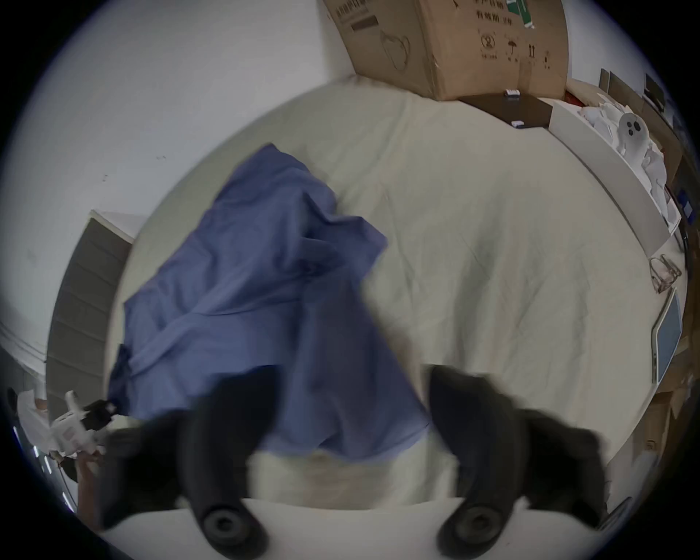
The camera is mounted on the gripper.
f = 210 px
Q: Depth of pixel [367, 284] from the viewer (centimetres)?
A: 16.9
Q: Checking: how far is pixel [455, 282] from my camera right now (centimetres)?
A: 14.6
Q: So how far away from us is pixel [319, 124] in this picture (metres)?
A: 0.336
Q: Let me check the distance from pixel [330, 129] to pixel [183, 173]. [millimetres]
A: 897
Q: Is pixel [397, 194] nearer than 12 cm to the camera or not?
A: no
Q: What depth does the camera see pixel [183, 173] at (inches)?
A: 27.6
